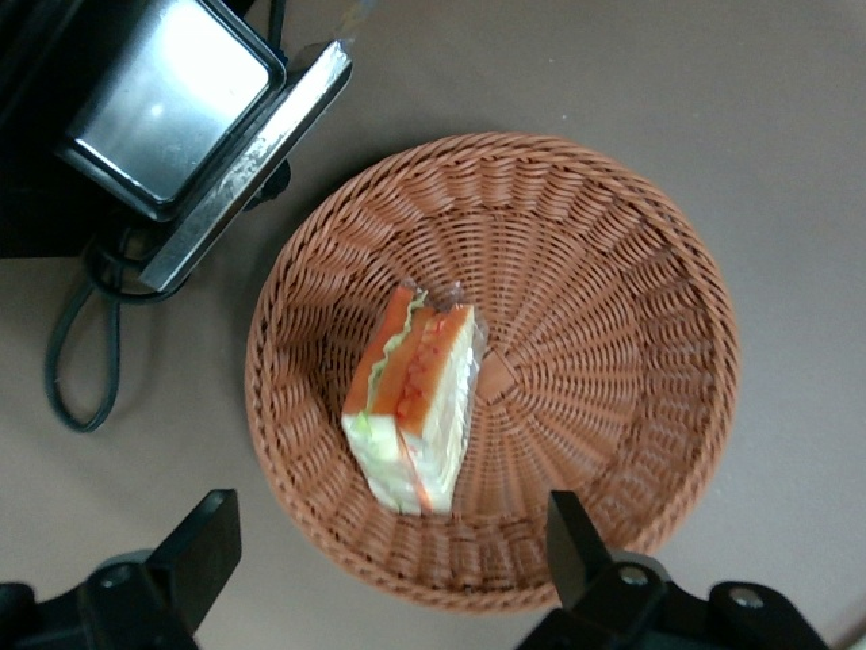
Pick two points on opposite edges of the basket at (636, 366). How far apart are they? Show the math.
Real size ~ 29.0 cm
Opposite edges: (271, 484), (709, 256)
Size in pixels = sqrt((709 - 271)**2 + (484 - 256)**2) = 494 px
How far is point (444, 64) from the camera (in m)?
0.331
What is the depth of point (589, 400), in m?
0.348
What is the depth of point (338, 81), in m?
0.261
